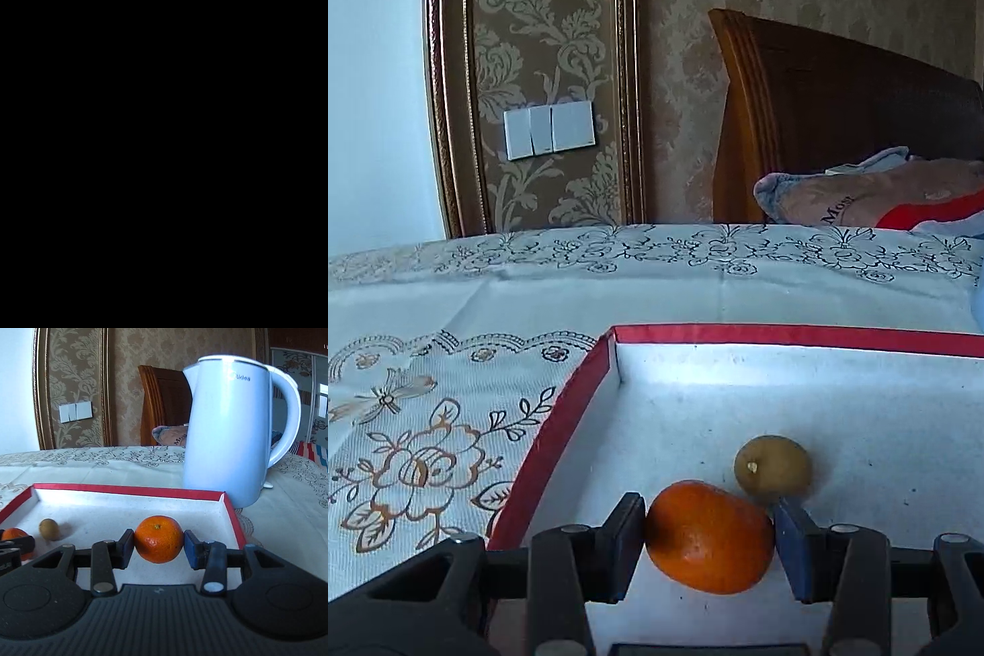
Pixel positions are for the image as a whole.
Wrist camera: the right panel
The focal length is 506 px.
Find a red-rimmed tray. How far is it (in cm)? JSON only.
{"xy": [849, 338], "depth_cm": 26.2}
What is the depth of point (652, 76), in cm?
93.4
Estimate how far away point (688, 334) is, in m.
0.26
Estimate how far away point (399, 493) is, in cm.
20.5
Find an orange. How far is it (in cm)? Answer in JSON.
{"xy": [709, 536], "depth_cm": 13.9}
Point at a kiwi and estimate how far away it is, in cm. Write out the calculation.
Pixel: (772, 465)
Opposite edges: (735, 478), (810, 458)
Size in pixels = √((810 - 735)² + (478 - 458)²) = 78 px
True size ≈ 3.1 cm
Depth = focal length × true size / size in pixels = 506 × 3.1 / 78 = 20.1 cm
